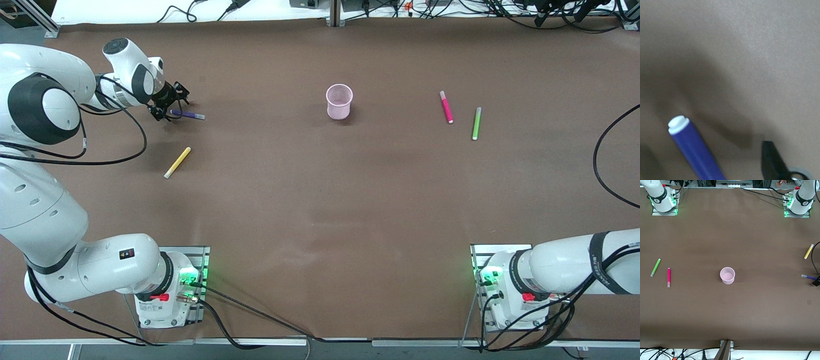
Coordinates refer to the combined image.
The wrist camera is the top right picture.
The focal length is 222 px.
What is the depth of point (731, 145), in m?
0.150
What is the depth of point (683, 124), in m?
0.140
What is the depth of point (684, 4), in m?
0.136
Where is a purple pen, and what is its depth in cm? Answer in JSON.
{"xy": [703, 161], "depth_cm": 14.2}
